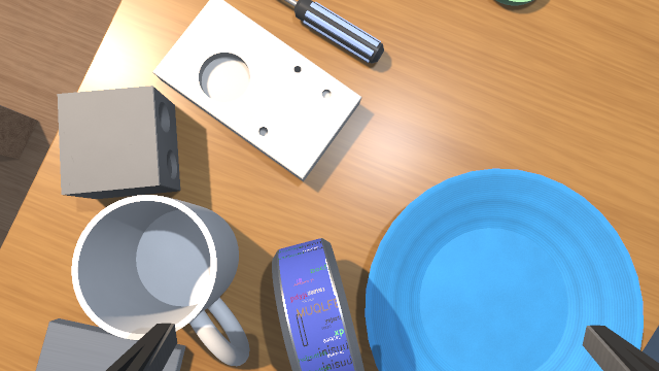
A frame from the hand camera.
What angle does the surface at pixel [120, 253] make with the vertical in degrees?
about 2 deg
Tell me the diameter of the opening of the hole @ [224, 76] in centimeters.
about 3 centimetres
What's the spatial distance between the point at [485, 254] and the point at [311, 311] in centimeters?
about 15 centimetres
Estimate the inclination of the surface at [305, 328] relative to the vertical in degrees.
about 85 deg
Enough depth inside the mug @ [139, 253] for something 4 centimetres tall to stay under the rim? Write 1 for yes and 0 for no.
1
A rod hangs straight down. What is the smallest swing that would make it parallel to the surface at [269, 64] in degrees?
about 90 deg
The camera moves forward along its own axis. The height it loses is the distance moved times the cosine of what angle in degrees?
about 6 deg
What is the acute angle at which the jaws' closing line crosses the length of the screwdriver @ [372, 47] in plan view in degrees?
about 32 deg
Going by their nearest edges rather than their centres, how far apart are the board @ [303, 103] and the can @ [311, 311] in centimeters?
about 4 centimetres
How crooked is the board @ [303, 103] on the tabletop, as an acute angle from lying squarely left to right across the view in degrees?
about 35 deg
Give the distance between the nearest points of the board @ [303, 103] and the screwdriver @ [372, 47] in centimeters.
about 2 centimetres
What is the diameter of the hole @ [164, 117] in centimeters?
about 2 centimetres
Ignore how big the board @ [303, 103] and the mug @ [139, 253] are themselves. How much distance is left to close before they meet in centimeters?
about 5 centimetres
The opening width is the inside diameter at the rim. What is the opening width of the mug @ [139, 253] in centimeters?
about 7 centimetres
